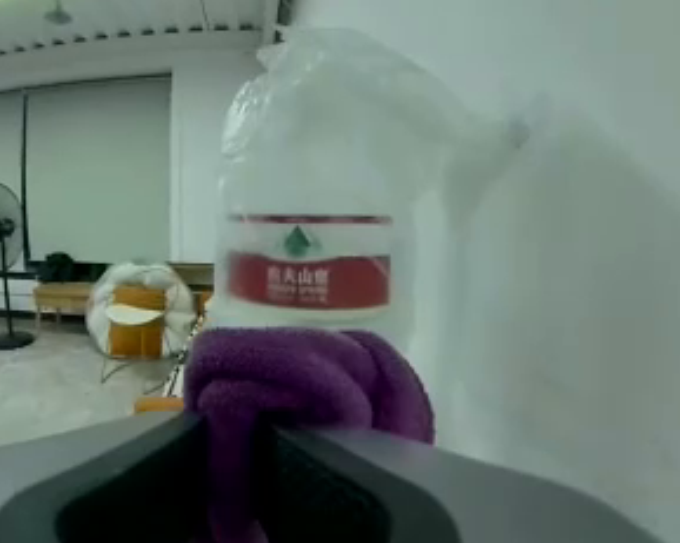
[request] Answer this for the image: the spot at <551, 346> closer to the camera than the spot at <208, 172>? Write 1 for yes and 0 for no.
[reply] 1
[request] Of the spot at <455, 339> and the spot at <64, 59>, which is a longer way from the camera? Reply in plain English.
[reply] The spot at <64, 59> is the more distant one.
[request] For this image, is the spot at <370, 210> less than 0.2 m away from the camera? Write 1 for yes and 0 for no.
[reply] 0
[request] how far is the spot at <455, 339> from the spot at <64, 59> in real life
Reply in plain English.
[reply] Roughly 3.76 m.
